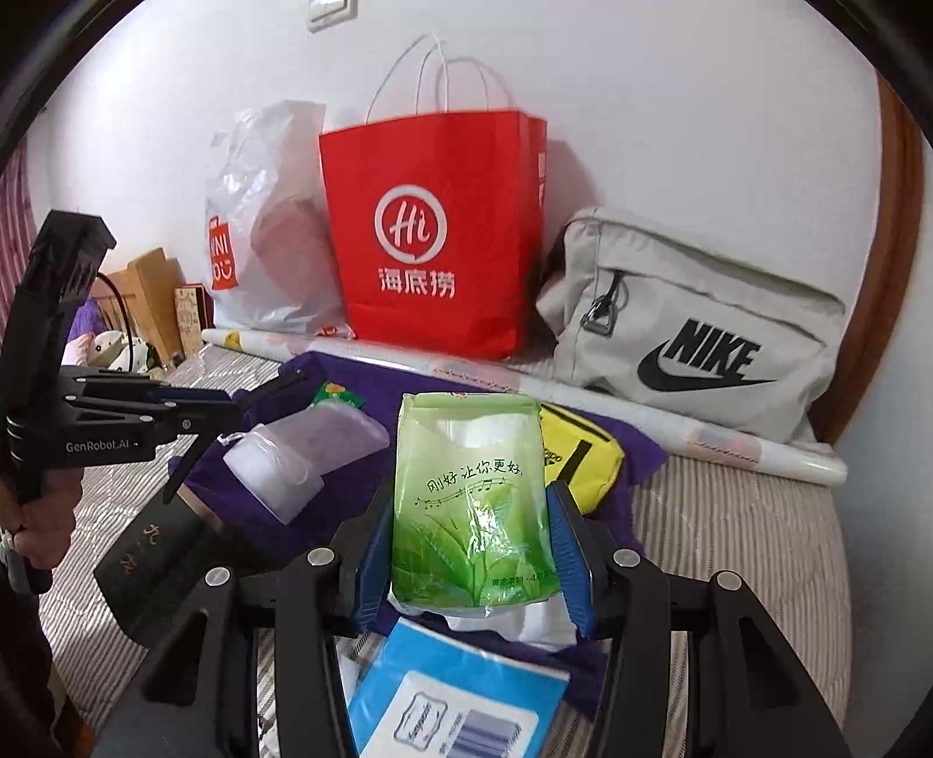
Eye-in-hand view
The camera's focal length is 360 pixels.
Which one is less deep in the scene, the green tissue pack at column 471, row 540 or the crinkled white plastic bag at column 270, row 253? The green tissue pack, it seems.
